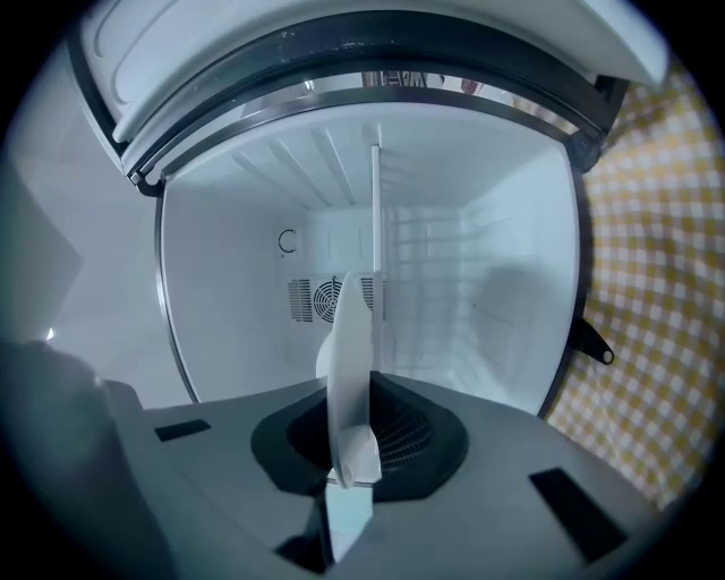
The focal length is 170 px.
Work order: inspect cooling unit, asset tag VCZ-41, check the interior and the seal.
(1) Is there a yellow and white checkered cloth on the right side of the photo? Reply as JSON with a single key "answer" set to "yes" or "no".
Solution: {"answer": "yes"}
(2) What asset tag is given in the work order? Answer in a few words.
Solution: VCZ-41
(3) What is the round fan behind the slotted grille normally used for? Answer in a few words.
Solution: Moving air around
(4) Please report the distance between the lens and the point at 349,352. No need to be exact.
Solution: 9cm
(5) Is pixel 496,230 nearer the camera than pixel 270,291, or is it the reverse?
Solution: Pixel 496,230
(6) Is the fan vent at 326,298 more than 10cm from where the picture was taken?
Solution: Yes
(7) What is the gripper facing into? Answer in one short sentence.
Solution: It is facing into an open, empty white compartment that looks like the inside of a small fridge or cooler.
